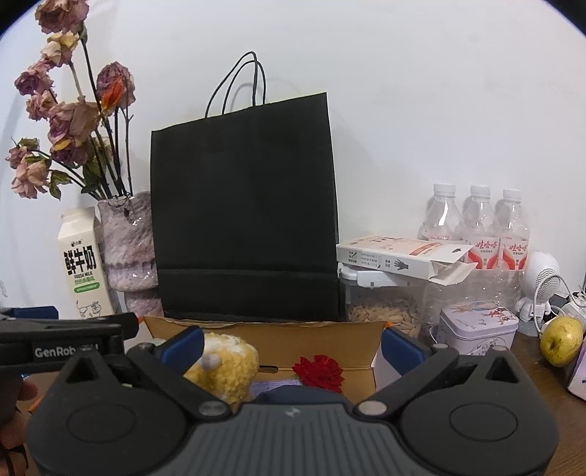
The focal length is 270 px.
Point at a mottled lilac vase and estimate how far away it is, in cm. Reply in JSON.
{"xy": [127, 217], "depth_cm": 34.1}
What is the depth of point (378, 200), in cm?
38.4
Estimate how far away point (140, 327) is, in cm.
32.4
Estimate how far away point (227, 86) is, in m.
0.372
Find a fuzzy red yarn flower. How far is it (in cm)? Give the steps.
Location: (322, 372)
Edge pixels: (293, 365), (341, 376)
Apparent size = √((341 − 293)² + (376 − 365)²) = 49 px
Actual size ≈ 5.8 cm
Depth = focal length × actual size / apparent size = 270 × 5.8 / 49 = 32.0 cm
